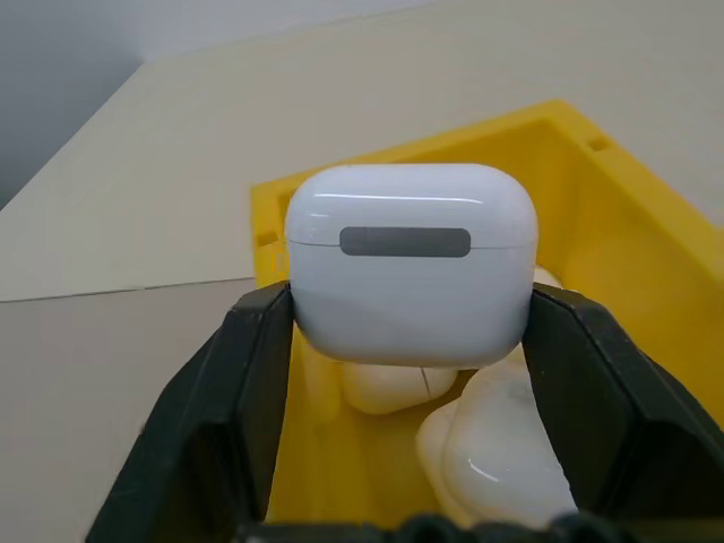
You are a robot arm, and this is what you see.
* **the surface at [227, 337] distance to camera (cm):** 7.3
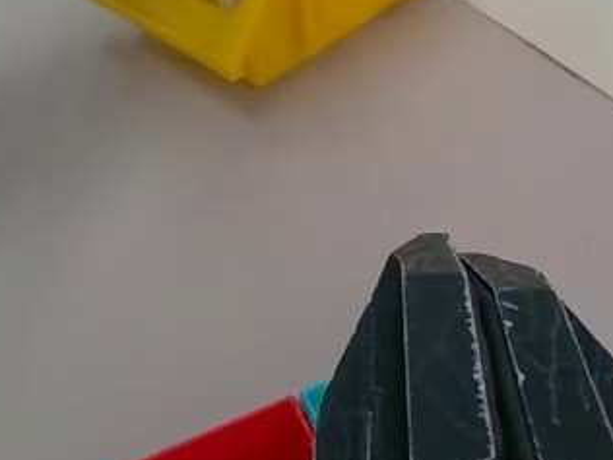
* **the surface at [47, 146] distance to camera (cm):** 39.2
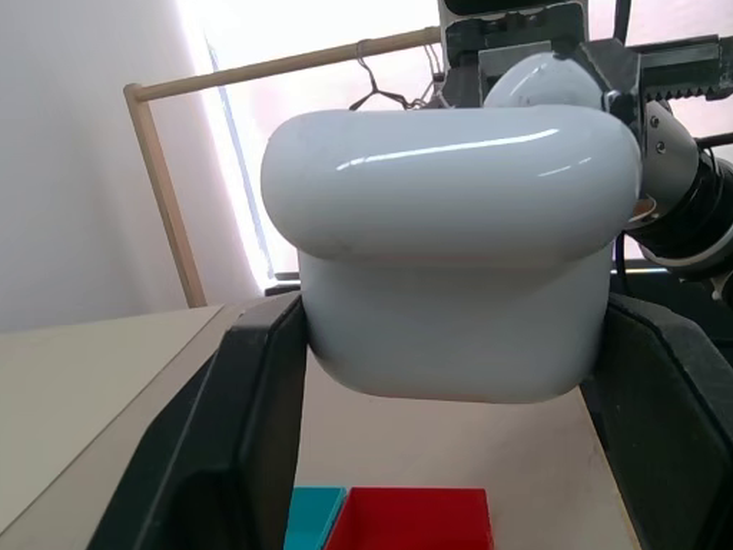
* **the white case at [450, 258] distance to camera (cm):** 7.8
